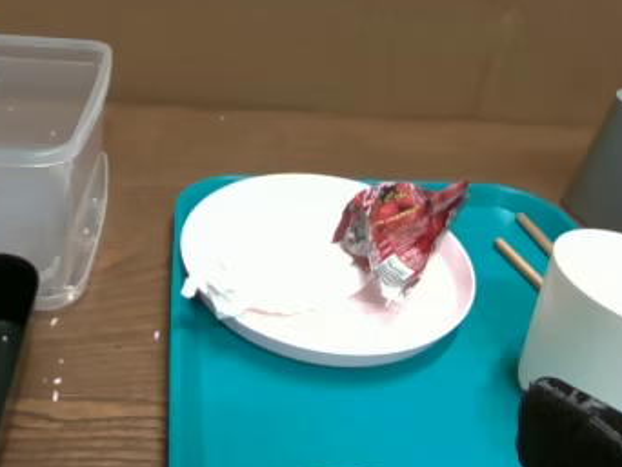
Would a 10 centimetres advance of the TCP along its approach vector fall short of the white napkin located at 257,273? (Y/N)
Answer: Y
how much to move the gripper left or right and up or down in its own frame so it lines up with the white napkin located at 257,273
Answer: In gripper coordinates, pointing the fingers straight at the white napkin located at 257,273 calls for a shift of 1.1 centimetres to the right and 14.3 centimetres down.
